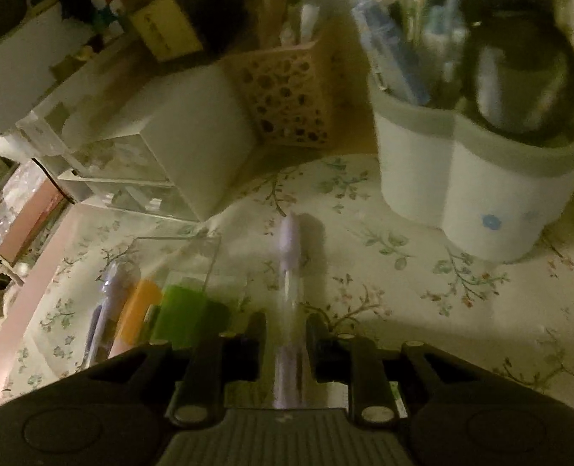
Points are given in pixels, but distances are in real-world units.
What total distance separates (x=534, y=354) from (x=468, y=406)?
0.12 m

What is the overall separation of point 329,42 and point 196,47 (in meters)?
0.10

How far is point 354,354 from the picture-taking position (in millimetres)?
84

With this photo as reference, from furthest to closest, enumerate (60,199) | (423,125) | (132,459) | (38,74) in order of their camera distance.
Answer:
1. (60,199)
2. (38,74)
3. (423,125)
4. (132,459)

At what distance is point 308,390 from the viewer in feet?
0.47

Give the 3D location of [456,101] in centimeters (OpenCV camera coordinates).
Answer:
(7.2, -5.7, 11.3)

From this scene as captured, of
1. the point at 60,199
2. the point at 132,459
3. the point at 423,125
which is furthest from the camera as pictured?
the point at 60,199

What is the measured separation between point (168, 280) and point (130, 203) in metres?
0.09

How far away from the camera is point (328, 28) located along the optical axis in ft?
0.63

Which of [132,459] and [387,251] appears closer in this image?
[132,459]

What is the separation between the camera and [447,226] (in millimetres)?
167

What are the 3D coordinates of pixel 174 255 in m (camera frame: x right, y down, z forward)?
(-0.084, 0.016, 0.225)

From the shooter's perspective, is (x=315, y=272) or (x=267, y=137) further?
(x=267, y=137)

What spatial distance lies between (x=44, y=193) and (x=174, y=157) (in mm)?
415

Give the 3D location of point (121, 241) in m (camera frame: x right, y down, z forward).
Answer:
(-0.145, 0.006, 0.252)

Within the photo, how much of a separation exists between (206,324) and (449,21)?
6.78 inches

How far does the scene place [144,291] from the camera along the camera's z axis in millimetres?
149

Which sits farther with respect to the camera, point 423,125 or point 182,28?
point 182,28

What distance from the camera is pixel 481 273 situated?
15.7 centimetres

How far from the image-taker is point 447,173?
0.463ft

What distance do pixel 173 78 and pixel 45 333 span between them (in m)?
0.25

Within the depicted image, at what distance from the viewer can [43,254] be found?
294 millimetres

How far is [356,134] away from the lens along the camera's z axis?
0.25 m
